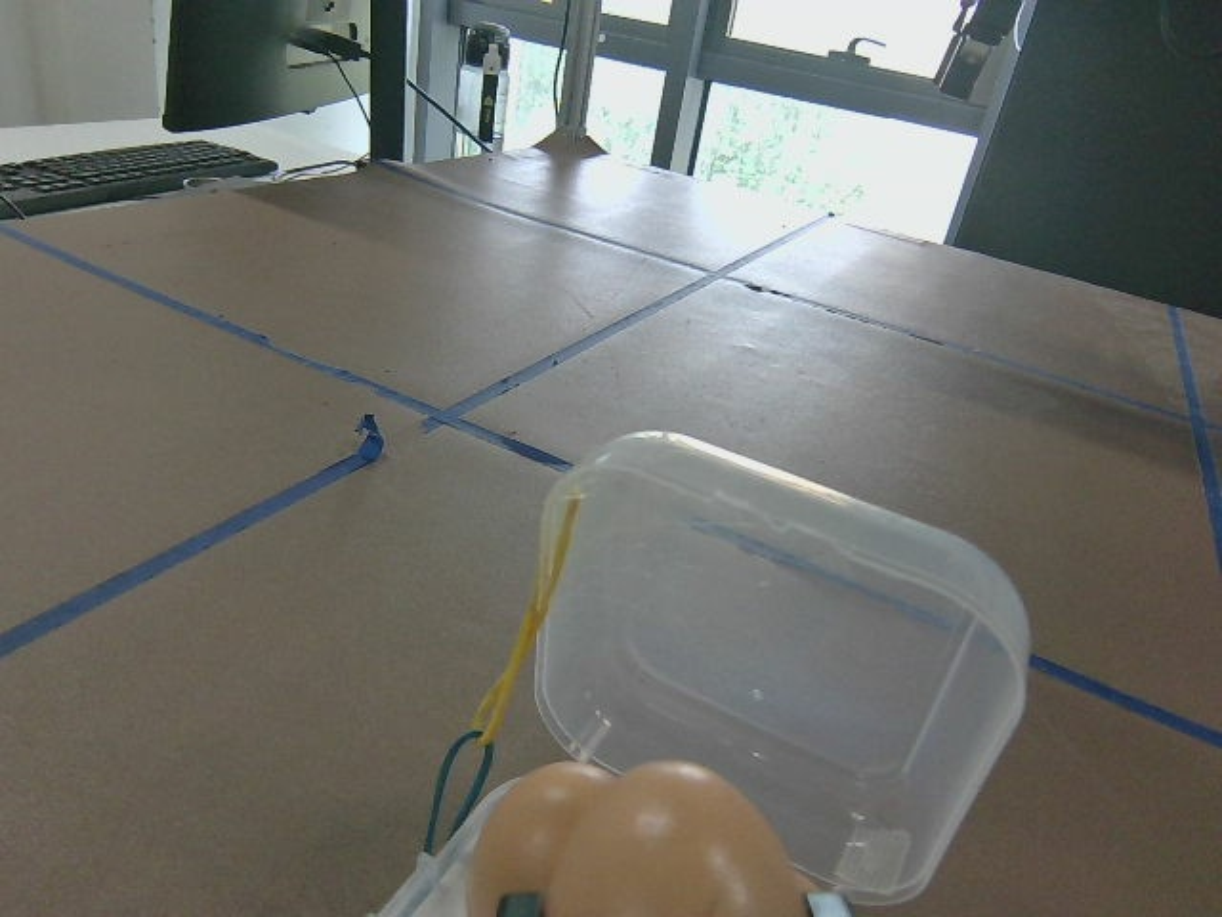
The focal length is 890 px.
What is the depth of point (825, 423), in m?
0.564
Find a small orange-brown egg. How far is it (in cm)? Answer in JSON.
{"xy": [527, 830], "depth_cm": 15.9}
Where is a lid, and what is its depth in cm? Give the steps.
Position in the image: (757, 625)
Edges: (542, 532), (992, 764)
Size in pixels = sqrt((992 - 542)^2 + (764 - 532)^2) = 506 px
True size ≈ 11.7 cm
Depth = focal length * true size / size in pixels = 890 * 11.7 / 506 = 20.6 cm
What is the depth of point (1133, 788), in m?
0.321
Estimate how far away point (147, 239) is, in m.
0.660
